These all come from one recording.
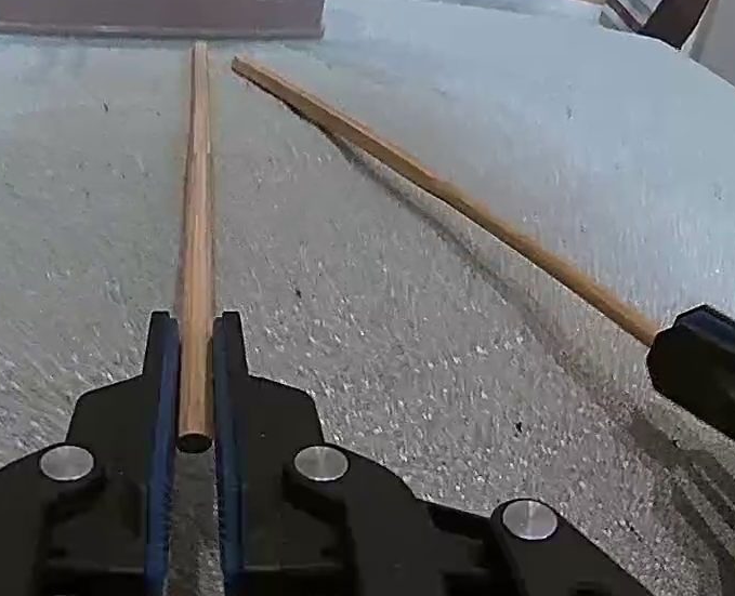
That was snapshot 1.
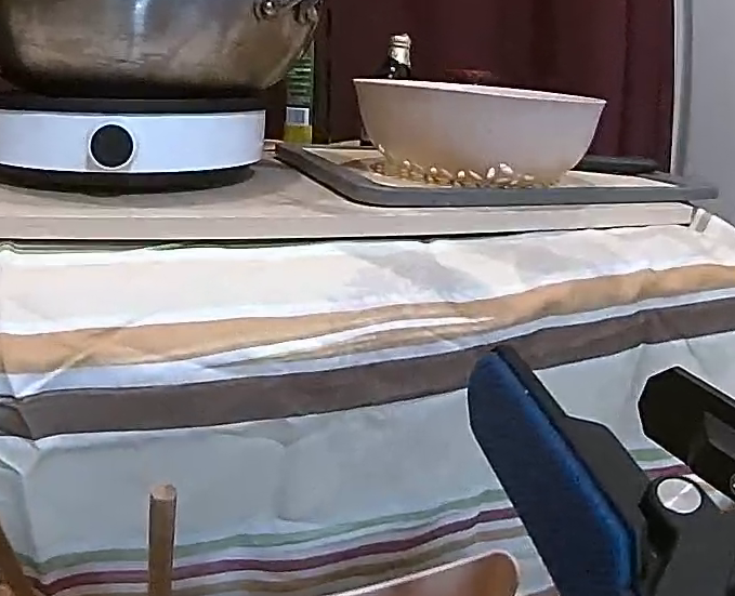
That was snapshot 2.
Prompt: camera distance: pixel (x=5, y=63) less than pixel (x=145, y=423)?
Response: No

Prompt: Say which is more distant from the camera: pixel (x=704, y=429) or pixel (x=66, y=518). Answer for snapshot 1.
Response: Between pixel (x=704, y=429) and pixel (x=66, y=518), the more distant from the lens is pixel (x=704, y=429).

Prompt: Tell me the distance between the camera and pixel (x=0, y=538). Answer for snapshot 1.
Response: The depth of pixel (x=0, y=538) is 6.3 cm.

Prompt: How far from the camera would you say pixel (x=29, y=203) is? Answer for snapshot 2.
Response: The distance between the camera and pixel (x=29, y=203) comes out to 41.6 cm.

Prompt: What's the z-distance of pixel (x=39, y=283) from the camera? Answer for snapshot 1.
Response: The distance from the camera to pixel (x=39, y=283) is 15.5 cm.

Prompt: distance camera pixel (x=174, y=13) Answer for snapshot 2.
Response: From where the picture was taken, pixel (x=174, y=13) is about 40.0 cm away.

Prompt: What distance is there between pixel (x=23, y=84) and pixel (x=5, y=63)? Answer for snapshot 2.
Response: The real-world distance between pixel (x=23, y=84) and pixel (x=5, y=63) is approximately 2.2 cm.

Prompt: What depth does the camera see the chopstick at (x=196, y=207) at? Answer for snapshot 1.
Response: Looking through the camera, the chopstick at (x=196, y=207) is about 18.1 cm away.

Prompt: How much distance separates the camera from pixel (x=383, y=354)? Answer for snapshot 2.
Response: Relative to the camera, pixel (x=383, y=354) sits at a depth of 40.7 cm.

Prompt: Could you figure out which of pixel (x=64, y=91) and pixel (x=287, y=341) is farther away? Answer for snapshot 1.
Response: Comparing how far pixel (x=64, y=91) and pixel (x=287, y=341) are from the camera, the farther is pixel (x=64, y=91).

